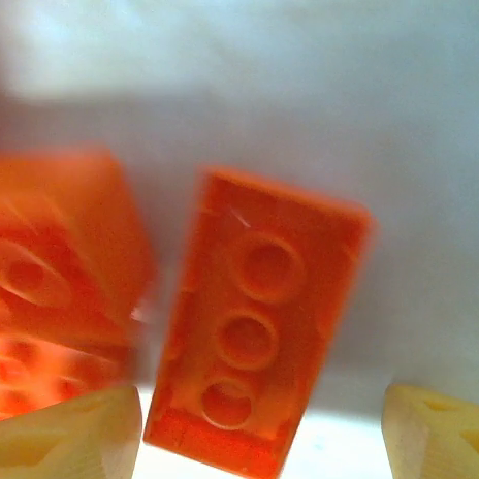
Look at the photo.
From the wrist camera view, how far is the long orange lego located at (276, 250) from the fingertips?
=> 3.9 cm
